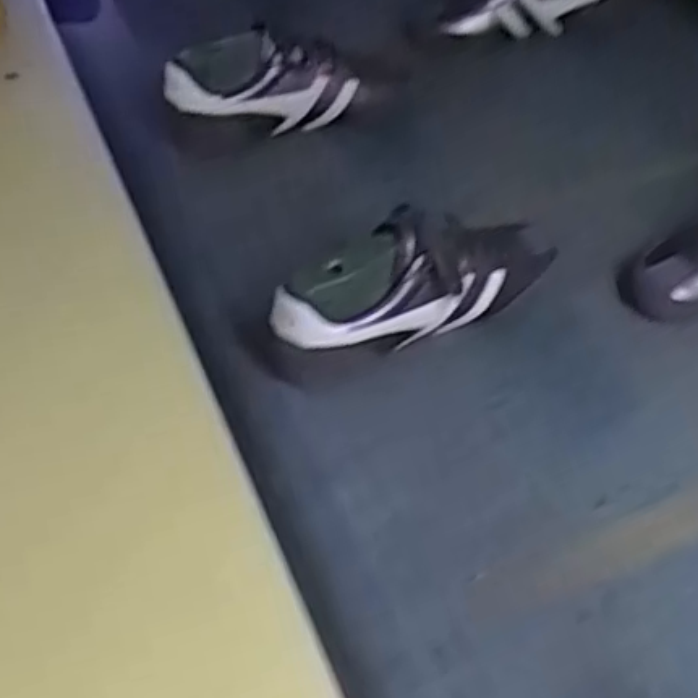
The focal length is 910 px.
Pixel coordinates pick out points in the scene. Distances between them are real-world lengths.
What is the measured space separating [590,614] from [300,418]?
9.95 inches

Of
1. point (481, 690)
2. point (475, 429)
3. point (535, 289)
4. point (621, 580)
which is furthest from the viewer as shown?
point (535, 289)

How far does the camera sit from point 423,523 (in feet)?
2.049

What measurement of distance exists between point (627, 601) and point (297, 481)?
9.55 inches

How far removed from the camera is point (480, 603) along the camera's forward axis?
58.2 centimetres

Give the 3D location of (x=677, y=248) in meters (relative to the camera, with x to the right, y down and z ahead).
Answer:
(0.279, -0.085, 0.759)

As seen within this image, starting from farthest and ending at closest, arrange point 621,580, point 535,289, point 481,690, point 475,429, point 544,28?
1. point 544,28
2. point 535,289
3. point 475,429
4. point 621,580
5. point 481,690

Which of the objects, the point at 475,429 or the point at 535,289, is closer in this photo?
the point at 475,429

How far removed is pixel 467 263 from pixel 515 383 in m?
0.102

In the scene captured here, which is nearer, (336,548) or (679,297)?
(336,548)

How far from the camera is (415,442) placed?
2.210 feet

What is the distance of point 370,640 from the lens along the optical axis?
0.565 metres

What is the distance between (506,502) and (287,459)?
16.1 centimetres

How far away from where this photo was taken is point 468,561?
0.605 m

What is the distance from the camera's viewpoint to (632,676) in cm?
54.8

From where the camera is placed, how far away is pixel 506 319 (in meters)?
0.749

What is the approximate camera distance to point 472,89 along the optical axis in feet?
3.381

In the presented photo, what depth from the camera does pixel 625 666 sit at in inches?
21.80

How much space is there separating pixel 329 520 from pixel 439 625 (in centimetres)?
10.8

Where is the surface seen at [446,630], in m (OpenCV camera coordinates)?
(0.062, 0.181, 0.567)

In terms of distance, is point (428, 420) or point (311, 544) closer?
point (311, 544)

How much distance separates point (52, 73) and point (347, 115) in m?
0.297

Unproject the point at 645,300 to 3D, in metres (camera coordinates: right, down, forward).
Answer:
(0.250, -0.041, 0.754)
